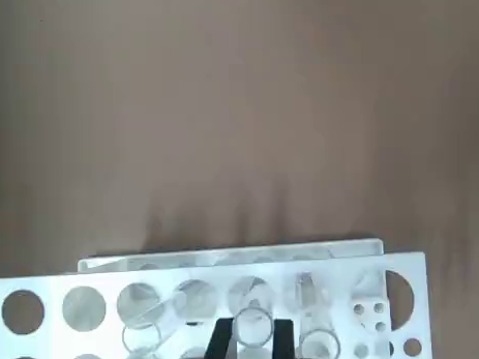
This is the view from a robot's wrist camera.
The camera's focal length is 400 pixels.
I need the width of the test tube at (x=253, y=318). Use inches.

Approximately 0.6 in.

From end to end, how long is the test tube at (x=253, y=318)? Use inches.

Best guess, 1.3 in.

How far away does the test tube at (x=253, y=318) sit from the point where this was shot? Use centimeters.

Around 17.8 cm.

